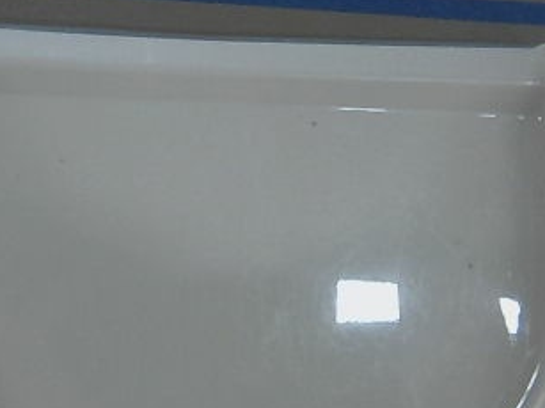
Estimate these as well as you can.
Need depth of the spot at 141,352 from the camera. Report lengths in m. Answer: 0.223 meters.
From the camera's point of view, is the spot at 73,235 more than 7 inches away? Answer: Yes.
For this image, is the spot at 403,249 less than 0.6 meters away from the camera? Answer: Yes.
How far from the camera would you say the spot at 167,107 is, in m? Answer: 0.255 meters.
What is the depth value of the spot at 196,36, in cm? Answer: 27.5 centimeters.
